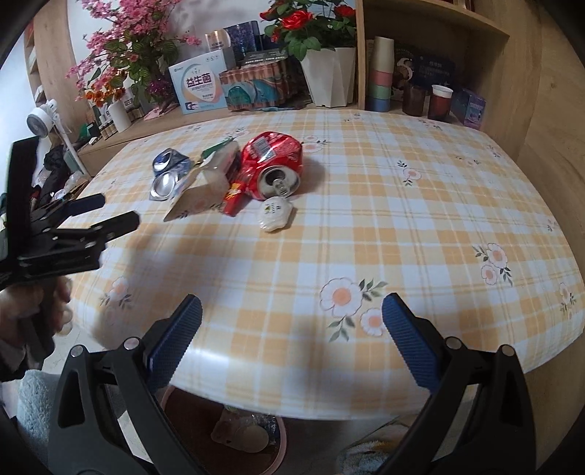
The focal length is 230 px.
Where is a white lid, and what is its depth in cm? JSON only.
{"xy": [274, 217], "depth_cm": 25.0}
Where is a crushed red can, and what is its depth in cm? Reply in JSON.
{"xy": [272, 160], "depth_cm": 25.8}
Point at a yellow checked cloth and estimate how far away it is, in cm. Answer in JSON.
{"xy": [402, 226], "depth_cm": 24.1}
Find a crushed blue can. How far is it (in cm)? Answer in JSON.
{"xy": [168, 173], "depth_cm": 32.2}
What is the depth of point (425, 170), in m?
0.31
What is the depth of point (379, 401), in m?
0.14
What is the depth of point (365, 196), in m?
0.28
